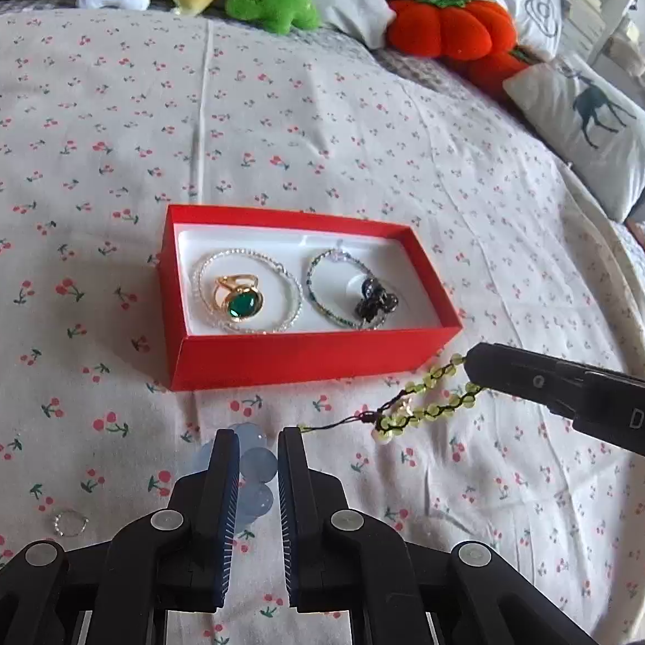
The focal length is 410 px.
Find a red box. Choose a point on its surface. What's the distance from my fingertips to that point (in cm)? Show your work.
Where the fingertips would meet: at (263, 434), depth: about 13.1 cm
Red box: at (297, 358), depth: about 22.2 cm
Ahead = object depth - fingertip depth = 22.2 - 13.1 = 9.1 cm
Right of the fingertips: about 1.8 cm
Down from the fingertips: about -1.9 cm
Total distance = sqrt(ahead^2 + right^2 + down^2) = sqrt(9.1^2 + 1.8^2 + (-1.9)^2) = 9.5 cm
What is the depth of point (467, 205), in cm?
44.1
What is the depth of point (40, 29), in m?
0.33
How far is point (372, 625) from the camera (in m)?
0.05
